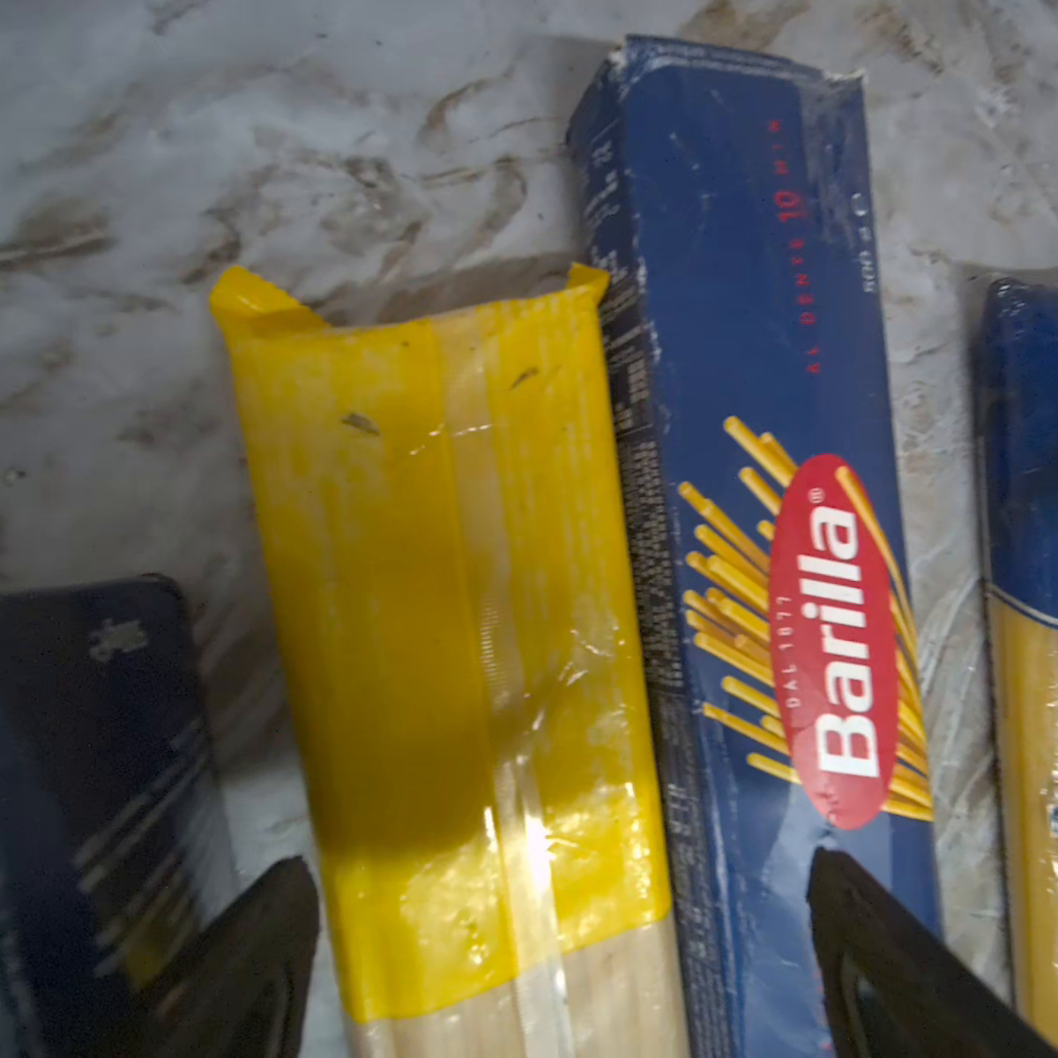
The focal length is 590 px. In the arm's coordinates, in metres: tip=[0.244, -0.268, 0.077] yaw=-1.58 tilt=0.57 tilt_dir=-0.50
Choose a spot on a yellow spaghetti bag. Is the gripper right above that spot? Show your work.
Yellow spaghetti bag: at (462, 641)
Going straight down, the gripper lands at: (518, 799)
Gap right in the image ≈ -0.012 m
Gap up in the image ≈ 0.033 m
Image right, in the arm's axes = (cos(yaw), sin(yaw)) = (cos(-1.58), sin(-1.58)) = (-0.009, -1.000)
Image up, in the arm's axes = (-sin(yaw), cos(yaw)) = (1.000, -0.009)
Move = gap right · image right + gap up · image up = -0.012 · (-0.009, -1.000) + 0.033 · (1.000, -0.009) = (0.033, 0.012) m
Target = tip + move = (0.244, -0.268) + (0.033, 0.012) = (0.277, -0.256) m
Length of the move = √(0.033² + 0.012²) = 0.035 m
Lined up (within 0.02 m)? 0.035 ≥ 0.02, so no
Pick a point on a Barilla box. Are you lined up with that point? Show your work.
Barilla box: at (764, 458)
Going straight down, the gripper lands at: (518, 799)
Gap right in the image ≈ 0.054 m
Gap up in the image ≈ 0.071 m
Image right, in the arm's axes = (cos(yaw), sin(yaw)) = (cos(-1.58), sin(-1.58)) = (-0.009, -1.000)
Image up, in the arm's axes = (-sin(yaw), cos(yaw)) = (1.000, -0.009)
Move = gap right · image right + gap up · image up = 0.054 · (-0.009, -1.000) + 0.071 · (1.000, -0.009) = (0.071, -0.055) m
Target = tip + move = (0.244, -0.268) + (0.071, -0.055) = (0.315, -0.323) m
Length of the move = √(0.071² + (-0.055)²) = 0.090 m
Lined up (within 0.02 m)? 0.090 ≥ 0.02, so no
